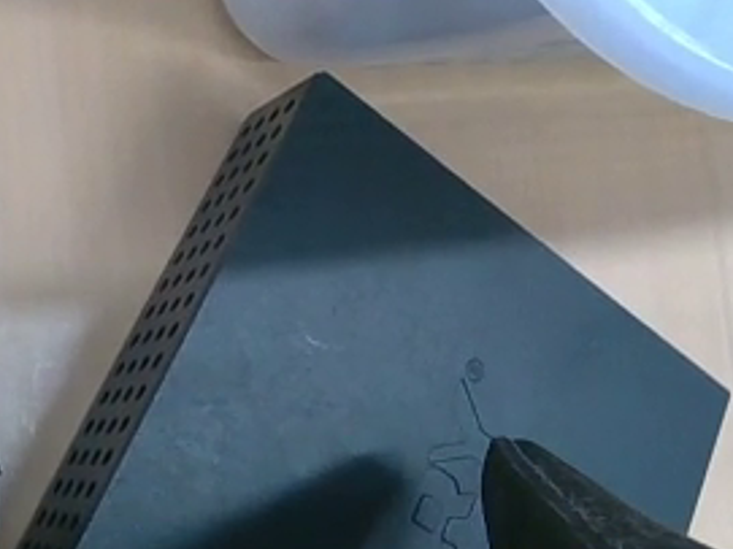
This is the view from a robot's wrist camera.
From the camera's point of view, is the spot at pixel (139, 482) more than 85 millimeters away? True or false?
True.

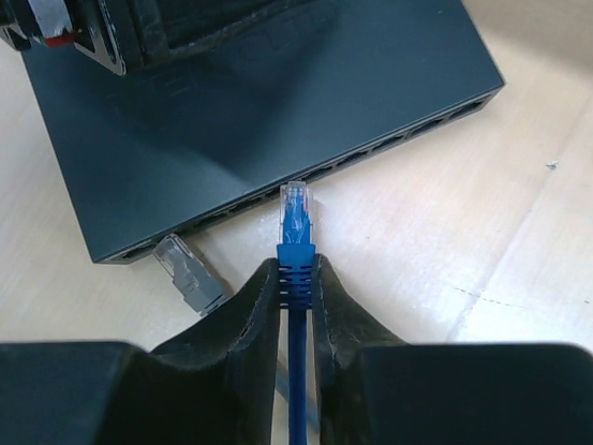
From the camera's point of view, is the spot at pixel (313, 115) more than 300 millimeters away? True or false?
False.

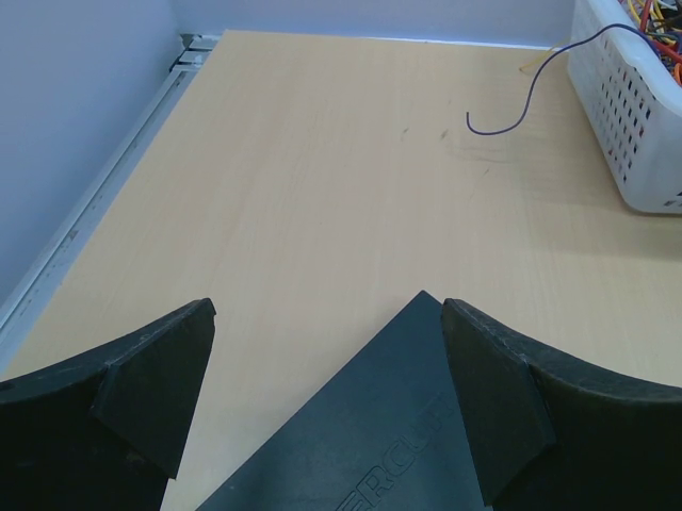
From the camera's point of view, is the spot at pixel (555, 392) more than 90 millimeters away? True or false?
False.

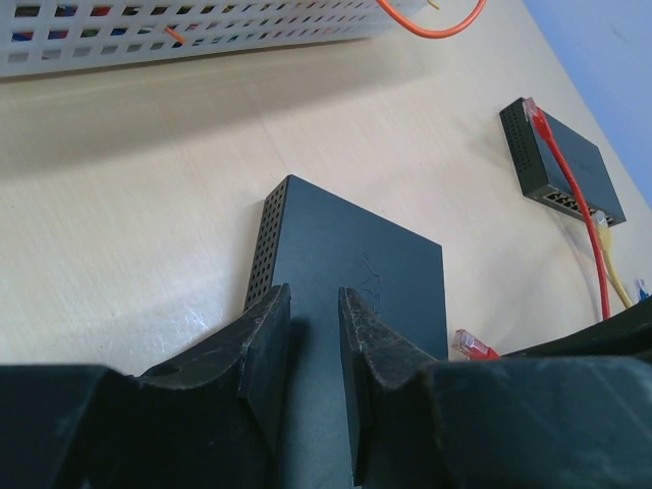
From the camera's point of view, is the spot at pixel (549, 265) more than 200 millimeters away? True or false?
True.

